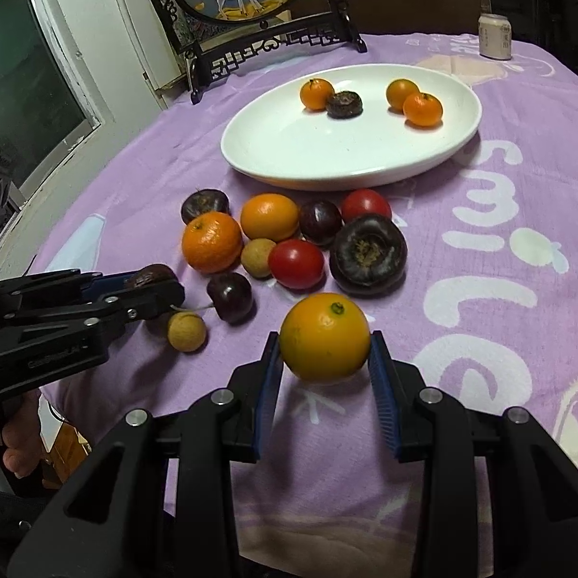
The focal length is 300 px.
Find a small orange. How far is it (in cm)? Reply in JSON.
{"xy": [325, 335], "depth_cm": 9.9}
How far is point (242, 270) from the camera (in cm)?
19.7
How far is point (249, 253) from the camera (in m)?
0.181
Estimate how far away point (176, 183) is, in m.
0.297
